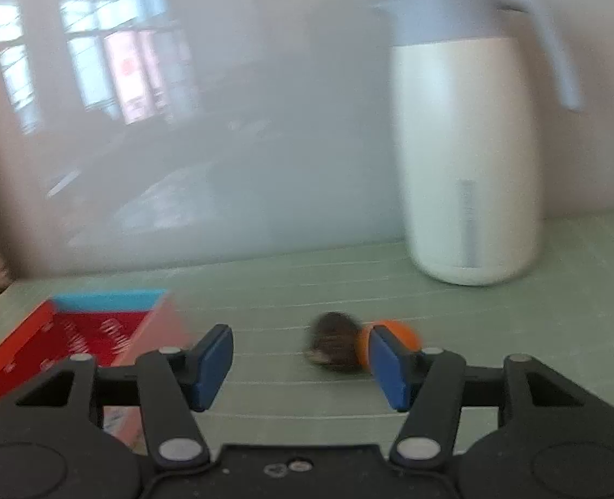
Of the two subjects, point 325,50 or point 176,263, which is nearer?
point 325,50

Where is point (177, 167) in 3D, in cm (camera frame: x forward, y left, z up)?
(51.8, 17.4, 11.0)

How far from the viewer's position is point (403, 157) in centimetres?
35.4

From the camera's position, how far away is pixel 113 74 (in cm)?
47.4

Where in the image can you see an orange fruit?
(401,335)

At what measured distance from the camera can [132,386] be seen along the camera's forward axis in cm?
8.4

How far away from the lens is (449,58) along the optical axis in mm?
280

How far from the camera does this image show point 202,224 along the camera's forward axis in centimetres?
54.8

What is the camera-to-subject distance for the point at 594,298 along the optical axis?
11.37 inches

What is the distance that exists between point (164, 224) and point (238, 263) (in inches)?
5.55

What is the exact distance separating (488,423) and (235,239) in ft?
1.343

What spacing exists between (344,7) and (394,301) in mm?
317

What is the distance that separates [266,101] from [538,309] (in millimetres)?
368

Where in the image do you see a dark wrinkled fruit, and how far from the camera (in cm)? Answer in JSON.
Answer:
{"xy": [335, 341], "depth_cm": 29.8}

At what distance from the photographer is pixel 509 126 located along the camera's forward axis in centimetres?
29.0

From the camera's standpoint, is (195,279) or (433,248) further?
(195,279)

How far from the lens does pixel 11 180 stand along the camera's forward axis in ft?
1.965

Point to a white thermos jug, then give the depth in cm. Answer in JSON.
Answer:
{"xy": [468, 129], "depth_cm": 29.6}

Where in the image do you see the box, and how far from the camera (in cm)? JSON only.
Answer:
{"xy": [40, 347], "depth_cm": 36.6}

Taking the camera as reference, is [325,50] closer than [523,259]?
No

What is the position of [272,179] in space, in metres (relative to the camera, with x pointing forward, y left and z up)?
(0.498, 0.043, 0.087)
